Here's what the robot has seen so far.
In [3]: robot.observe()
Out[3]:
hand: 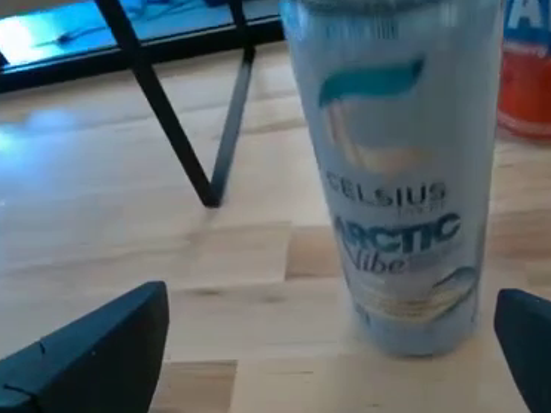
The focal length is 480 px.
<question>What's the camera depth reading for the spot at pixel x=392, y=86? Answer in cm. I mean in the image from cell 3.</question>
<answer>11.6 cm.</answer>
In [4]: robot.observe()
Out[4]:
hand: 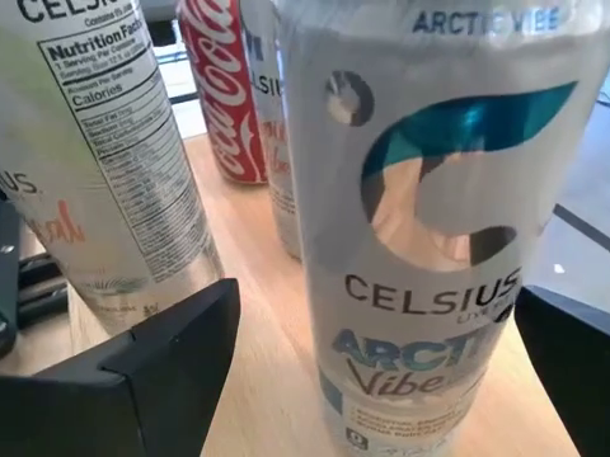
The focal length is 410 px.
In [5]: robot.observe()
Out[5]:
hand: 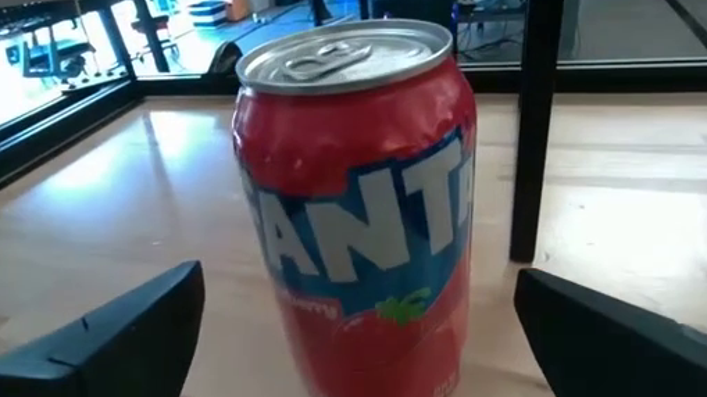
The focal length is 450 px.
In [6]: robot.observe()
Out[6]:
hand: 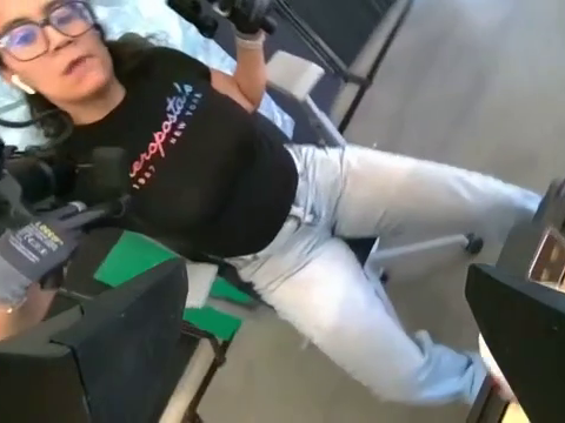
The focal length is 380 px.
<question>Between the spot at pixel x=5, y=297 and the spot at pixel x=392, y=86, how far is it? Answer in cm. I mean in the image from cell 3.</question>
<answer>28.5 cm.</answer>
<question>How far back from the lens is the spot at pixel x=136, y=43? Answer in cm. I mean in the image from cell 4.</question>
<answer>12.0 cm.</answer>
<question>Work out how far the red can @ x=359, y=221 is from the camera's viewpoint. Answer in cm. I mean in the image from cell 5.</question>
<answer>10.9 cm.</answer>
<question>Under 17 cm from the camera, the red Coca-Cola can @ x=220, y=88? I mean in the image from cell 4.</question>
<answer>No.</answer>
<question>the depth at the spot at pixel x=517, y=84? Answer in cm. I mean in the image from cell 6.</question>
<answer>141.8 cm.</answer>
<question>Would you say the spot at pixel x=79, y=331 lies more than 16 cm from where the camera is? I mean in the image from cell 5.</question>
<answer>No.</answer>
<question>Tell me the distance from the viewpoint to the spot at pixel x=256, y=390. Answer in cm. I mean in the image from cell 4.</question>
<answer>17.5 cm.</answer>
